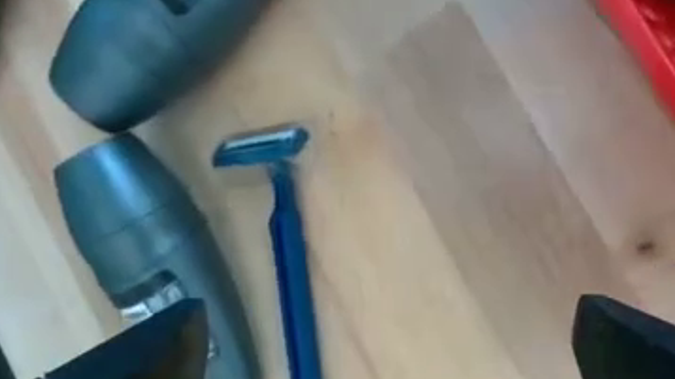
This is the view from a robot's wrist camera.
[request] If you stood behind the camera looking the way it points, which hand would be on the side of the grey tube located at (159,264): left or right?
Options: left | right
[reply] left
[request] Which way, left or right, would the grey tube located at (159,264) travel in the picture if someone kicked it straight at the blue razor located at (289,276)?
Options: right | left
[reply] right
